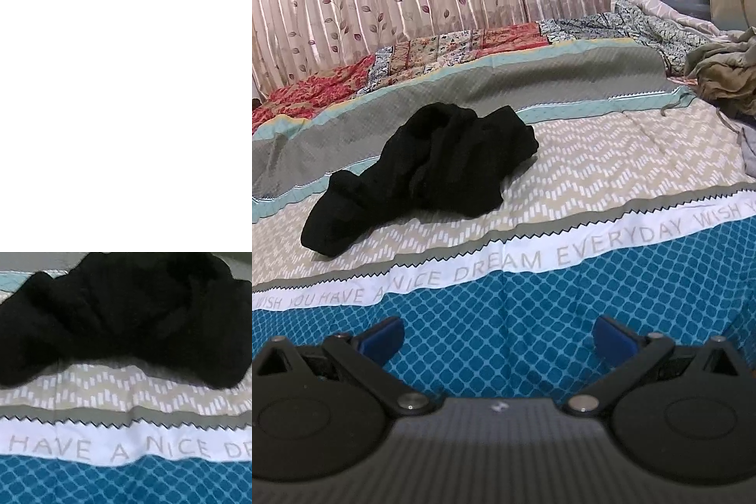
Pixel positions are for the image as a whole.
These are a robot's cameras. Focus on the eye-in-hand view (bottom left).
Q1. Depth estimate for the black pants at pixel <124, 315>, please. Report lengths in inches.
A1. 13.7 inches

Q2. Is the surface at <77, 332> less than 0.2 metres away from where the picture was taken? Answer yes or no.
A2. no

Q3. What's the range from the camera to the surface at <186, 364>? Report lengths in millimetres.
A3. 356 millimetres

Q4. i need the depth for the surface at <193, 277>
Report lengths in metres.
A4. 0.360 metres

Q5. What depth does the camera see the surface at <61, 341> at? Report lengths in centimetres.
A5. 34.1 centimetres

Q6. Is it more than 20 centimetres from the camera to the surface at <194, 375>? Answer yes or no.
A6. yes

